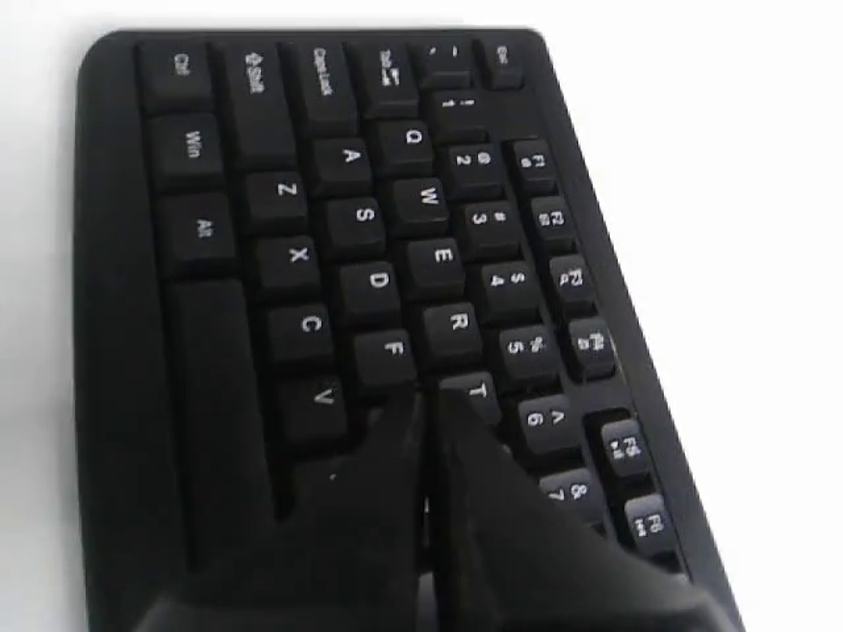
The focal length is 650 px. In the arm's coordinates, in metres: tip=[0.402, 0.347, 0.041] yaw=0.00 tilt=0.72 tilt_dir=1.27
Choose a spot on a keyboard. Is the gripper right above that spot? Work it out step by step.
Keyboard: pixel (329, 220)
Going straight down, the gripper lands at: (386, 478)
Gap right in the picture ≈ -0.017 m
Gap up in the picture ≈ 0.065 m
Picture right, in the arm's axes = (cos(yaw), sin(yaw)) = (cos(0.00), sin(0.00)) = (1.000, 0.000)
Picture up, in the arm's axes = (-sin(yaw), cos(yaw)) = (0.000, 1.000)
Move = gap right · picture right + gap up · picture up = -0.017 · (1.000, 0.000) + 0.065 · (0.000, 1.000) = (-0.017, 0.065) m
Target = tip + move = (0.402, 0.347) + (-0.017, 0.065) = (0.385, 0.412) m
Length of the move = √((-0.017)² + 0.065²) = 0.067 m
Lined up (within 0.02 m)? 0.067 ≥ 0.02, so no
